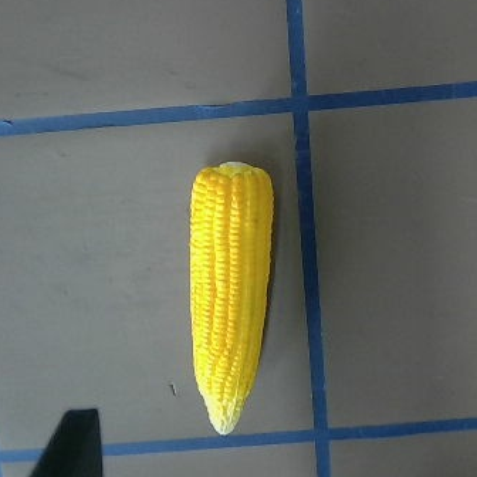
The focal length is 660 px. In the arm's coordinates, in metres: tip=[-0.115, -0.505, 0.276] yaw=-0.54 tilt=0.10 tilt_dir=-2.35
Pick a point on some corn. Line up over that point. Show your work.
Corn: pixel (233, 190)
Spot straight below the gripper: (275, 196)
Offset right in the image ≈ -0.025 m
Offset up in the image ≈ 0.007 m
Image right, in the arm's axes = (cos(yaw), sin(yaw)) = (cos(-0.54), sin(-0.54)) = (0.858, -0.514)
Image up, in the arm's axes = (-sin(yaw), cos(yaw)) = (0.514, 0.858)
Move = offset right · image right + offset up · image up = -0.025 · (0.858, -0.514) + 0.007 · (0.514, 0.858) = (-0.018, 0.019) m
Target = tip + move = (-0.115, -0.505) + (-0.018, 0.019) = (-0.133, -0.486) m
Distance to move = √((-0.018)² + 0.019²) = 0.026 m
Lined up before the move (within 0.02 m)? 0.026 ≥ 0.02, so no
